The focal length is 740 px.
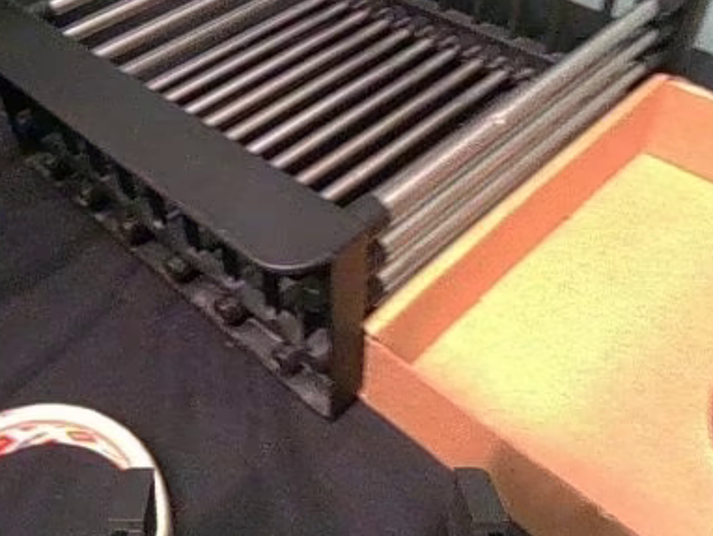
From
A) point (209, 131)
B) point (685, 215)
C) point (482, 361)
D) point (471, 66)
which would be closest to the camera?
point (209, 131)

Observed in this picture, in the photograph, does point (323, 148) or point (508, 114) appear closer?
point (508, 114)

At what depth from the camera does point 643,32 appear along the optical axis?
318mm

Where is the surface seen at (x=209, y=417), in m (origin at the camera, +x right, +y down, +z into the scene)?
(-0.052, 0.053, 0.257)

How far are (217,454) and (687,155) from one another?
25.0 centimetres

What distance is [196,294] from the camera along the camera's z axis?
291 mm

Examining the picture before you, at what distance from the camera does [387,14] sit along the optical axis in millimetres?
426

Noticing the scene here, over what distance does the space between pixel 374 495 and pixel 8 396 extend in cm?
13.9

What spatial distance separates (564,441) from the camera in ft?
0.83

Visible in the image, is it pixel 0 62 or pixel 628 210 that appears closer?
pixel 0 62

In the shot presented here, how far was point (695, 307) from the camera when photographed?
295 mm

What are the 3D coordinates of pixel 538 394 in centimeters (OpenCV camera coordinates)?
(6.3, 4.5, 26.6)

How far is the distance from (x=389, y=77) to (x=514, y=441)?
231 millimetres

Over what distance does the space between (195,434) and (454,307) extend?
10.5 centimetres

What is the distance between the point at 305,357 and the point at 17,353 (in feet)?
0.39

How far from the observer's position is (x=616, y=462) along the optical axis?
0.817 feet

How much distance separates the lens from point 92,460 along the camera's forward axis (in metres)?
0.24

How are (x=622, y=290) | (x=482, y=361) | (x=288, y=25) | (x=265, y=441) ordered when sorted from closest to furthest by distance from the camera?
(x=265, y=441) → (x=482, y=361) → (x=622, y=290) → (x=288, y=25)

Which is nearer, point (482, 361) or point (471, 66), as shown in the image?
point (482, 361)

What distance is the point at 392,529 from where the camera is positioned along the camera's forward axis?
0.760 ft

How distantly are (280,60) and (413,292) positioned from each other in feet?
0.65

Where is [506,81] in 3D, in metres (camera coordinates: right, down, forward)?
(0.076, -0.096, 0.386)

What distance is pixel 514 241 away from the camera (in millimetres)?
292
